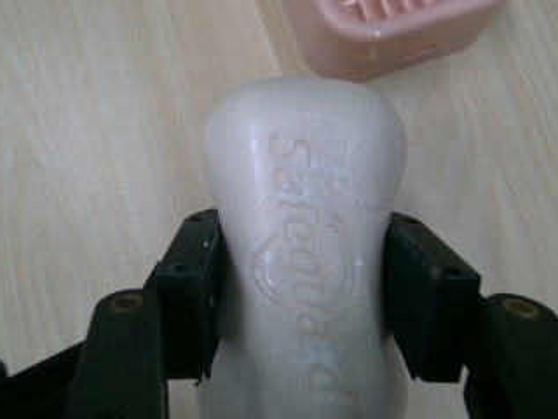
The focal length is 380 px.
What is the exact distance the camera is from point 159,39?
0.17 meters

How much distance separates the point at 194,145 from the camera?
0.16 meters

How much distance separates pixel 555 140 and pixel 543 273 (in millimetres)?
60

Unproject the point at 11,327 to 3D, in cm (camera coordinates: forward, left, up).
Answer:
(14.9, 11.0, -4.8)

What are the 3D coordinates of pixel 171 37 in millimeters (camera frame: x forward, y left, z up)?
(168, 49, 78)

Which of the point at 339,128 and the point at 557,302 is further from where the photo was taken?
the point at 557,302

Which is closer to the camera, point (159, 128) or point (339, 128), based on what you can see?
point (339, 128)

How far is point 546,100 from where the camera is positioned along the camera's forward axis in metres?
0.18

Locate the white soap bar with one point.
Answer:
[307, 217]

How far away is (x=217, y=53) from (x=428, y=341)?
0.15 m

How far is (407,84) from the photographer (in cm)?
17.3

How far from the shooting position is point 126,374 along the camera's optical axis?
0.05 meters

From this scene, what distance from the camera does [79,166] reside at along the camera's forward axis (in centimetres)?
15.9

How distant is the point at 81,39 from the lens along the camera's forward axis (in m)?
0.17

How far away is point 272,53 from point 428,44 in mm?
66

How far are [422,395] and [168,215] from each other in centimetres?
13.0

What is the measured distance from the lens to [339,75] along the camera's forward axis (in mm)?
165

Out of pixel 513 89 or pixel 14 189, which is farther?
pixel 513 89
